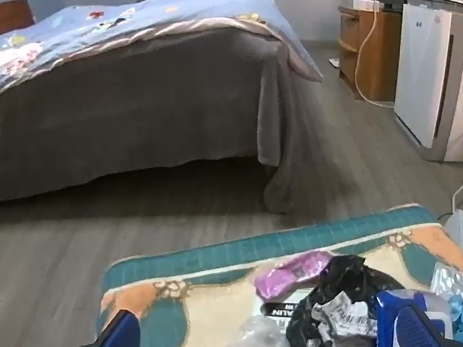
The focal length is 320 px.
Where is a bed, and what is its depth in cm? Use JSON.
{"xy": [103, 97], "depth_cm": 72.5}
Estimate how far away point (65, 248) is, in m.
0.785
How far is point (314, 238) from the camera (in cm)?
44.6
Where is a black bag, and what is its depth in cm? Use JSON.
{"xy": [336, 288], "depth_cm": 32.9}
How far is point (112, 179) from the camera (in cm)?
103.7
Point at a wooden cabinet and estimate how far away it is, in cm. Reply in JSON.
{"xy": [367, 49], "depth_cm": 138.2}
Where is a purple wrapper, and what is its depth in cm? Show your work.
Pixel: (290, 272)
Opposite edges: (255, 291), (333, 258)
Apparent size = √((333 − 255)² + (291 − 258)²) = 85 px
True size ≈ 9.9 cm
Depth = focal length × true size ÷ apparent size = 320 × 9.9 ÷ 85 = 37.3 cm
